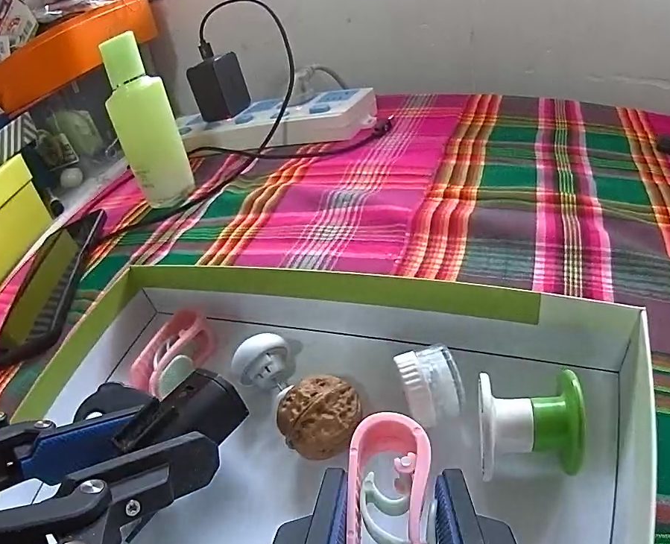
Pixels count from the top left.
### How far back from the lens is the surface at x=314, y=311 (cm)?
~19.8 centimetres.

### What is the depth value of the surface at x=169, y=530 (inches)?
~5.7 inches.

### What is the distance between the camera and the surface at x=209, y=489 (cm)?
~15.6 centimetres.

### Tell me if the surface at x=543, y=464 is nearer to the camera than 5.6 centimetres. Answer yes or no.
No.

